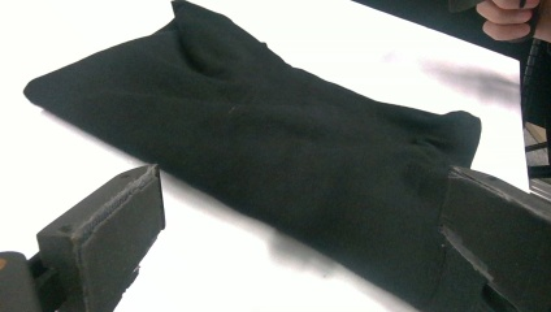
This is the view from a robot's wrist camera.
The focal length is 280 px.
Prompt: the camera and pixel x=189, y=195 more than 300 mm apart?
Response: No.

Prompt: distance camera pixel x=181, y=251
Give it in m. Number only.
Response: 0.163

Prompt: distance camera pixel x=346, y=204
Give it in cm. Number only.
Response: 19.3

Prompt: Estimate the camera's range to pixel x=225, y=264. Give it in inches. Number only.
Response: 6.4

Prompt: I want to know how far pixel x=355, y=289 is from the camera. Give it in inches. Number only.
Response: 6.5

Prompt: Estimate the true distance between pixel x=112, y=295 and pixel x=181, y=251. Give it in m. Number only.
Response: 0.103

